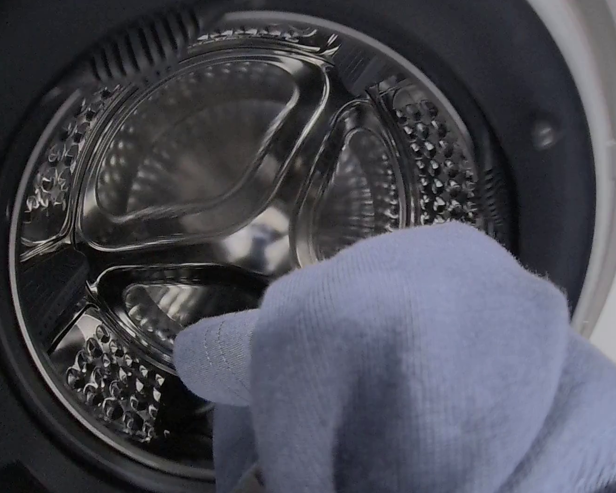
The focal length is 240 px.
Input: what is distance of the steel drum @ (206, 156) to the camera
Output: 28.5 centimeters
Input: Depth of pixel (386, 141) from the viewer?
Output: 35.0 centimeters
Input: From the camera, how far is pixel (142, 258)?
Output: 29.4 centimeters
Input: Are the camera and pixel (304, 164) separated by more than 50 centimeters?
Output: no
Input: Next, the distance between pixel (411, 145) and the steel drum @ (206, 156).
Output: 28.1 centimeters
